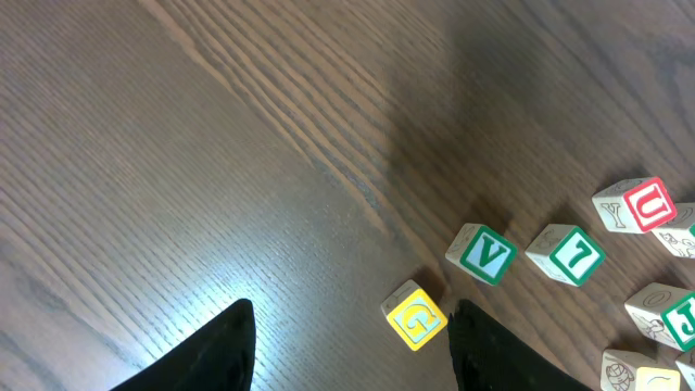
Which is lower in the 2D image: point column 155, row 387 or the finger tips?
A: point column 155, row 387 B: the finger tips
A: point column 155, row 387
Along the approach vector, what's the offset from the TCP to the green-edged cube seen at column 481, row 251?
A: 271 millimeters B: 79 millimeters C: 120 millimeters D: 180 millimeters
C: 120 millimeters
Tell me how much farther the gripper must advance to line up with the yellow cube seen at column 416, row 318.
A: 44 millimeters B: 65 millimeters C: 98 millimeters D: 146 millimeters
C: 98 millimeters
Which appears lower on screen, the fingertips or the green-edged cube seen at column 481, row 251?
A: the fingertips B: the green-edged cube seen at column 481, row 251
A: the fingertips
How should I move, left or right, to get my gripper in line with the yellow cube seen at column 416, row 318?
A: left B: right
B: right
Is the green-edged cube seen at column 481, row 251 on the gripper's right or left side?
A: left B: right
B: right
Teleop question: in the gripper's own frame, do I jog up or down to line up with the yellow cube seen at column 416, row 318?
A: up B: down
B: down
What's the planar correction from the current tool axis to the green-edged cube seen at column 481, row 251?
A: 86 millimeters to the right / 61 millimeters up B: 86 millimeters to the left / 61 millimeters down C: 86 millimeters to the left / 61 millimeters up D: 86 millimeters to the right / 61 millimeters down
D: 86 millimeters to the right / 61 millimeters down
